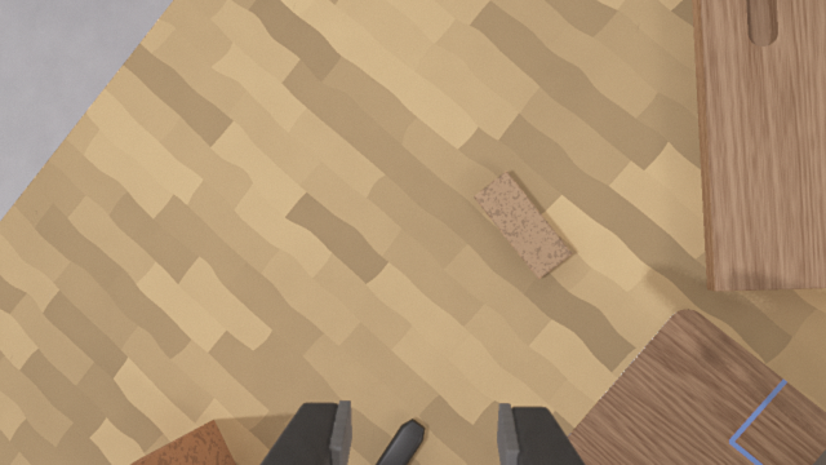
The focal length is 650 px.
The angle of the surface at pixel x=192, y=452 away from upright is 0 deg.
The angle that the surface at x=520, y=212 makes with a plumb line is 90 deg.
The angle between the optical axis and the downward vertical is 9 deg.
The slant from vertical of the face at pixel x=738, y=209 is 90 deg.
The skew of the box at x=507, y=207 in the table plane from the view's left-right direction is 52 deg.
